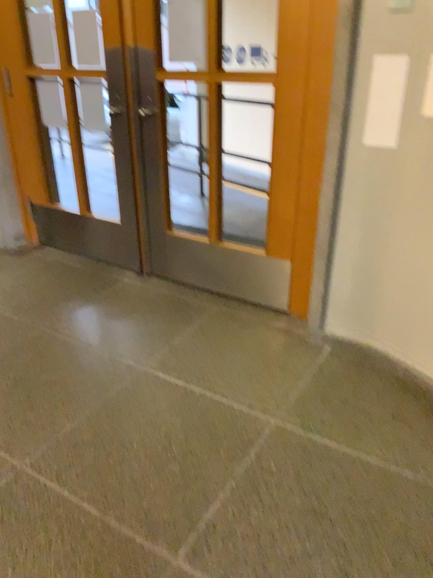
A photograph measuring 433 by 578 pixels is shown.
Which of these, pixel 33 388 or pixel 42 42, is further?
pixel 42 42

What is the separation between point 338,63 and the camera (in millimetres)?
1898

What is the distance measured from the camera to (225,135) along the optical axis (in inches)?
158

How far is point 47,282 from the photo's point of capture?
304cm

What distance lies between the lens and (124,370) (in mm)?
2209

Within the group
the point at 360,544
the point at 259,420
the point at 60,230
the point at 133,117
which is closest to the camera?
the point at 360,544

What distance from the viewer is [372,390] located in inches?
81.7

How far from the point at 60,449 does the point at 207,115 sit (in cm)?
172

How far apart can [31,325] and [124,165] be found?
3.55 ft

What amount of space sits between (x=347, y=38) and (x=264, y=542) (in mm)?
1798

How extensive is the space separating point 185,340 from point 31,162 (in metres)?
1.87

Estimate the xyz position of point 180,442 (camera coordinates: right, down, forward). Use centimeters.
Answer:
(-13, 60, 181)

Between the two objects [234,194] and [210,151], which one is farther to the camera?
[234,194]

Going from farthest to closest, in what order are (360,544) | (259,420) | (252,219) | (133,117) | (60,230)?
1. (252,219)
2. (60,230)
3. (133,117)
4. (259,420)
5. (360,544)

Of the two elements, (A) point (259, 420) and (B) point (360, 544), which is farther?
(A) point (259, 420)

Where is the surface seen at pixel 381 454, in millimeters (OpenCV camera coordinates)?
(605, 625, 1755)

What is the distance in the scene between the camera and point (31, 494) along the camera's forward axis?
1613 millimetres

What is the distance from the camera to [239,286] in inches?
110

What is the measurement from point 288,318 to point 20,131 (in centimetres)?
222

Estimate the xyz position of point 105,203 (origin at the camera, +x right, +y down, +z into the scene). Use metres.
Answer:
(-0.99, -0.72, 4.35)

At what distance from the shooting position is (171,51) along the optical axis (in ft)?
8.27

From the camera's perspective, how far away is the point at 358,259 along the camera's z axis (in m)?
2.19

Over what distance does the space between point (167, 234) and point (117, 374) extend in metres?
1.06
